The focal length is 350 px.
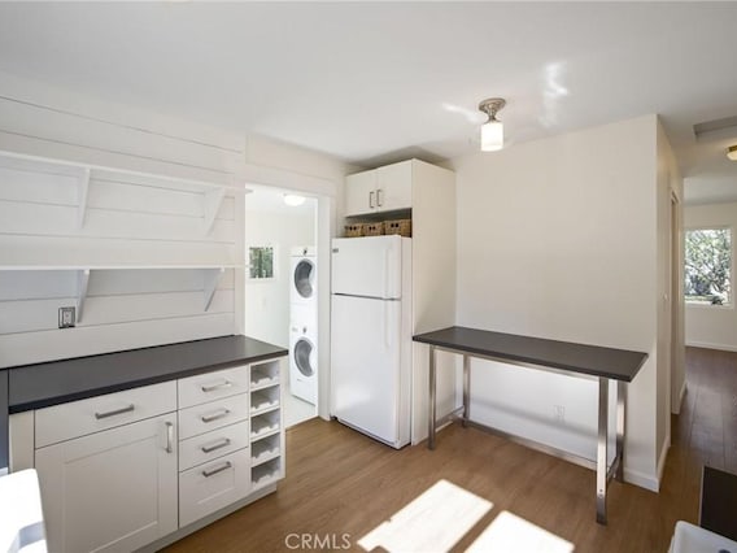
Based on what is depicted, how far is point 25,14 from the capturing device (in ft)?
4.22

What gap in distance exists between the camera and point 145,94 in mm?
1907

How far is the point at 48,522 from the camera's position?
1.35m

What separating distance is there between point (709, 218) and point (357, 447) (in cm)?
677

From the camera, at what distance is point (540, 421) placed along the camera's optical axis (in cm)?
276

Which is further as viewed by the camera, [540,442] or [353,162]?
[353,162]

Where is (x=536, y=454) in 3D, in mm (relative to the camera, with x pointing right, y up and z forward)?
(1240, -1322, 2652)

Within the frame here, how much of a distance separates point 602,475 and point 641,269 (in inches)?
50.0

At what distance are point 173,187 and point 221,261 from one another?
0.55 m

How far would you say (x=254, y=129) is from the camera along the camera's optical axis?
2452mm

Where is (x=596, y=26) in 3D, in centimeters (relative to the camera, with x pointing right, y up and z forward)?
(89, 98, 141)

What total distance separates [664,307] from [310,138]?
2.83 meters

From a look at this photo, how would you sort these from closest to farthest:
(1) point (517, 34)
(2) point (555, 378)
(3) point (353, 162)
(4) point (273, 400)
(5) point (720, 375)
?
(1) point (517, 34) → (4) point (273, 400) → (2) point (555, 378) → (3) point (353, 162) → (5) point (720, 375)

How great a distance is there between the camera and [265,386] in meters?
2.07

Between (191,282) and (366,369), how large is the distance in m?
1.47

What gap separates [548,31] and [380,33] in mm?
668

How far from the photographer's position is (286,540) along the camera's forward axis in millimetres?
1793

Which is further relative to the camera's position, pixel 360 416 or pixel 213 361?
pixel 360 416

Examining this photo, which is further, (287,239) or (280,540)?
(287,239)

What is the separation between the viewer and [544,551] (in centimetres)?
177

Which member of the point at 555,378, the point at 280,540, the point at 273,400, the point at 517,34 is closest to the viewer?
the point at 517,34

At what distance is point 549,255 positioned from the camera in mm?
2697

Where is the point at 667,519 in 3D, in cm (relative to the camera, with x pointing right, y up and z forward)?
(163, -133, 197)
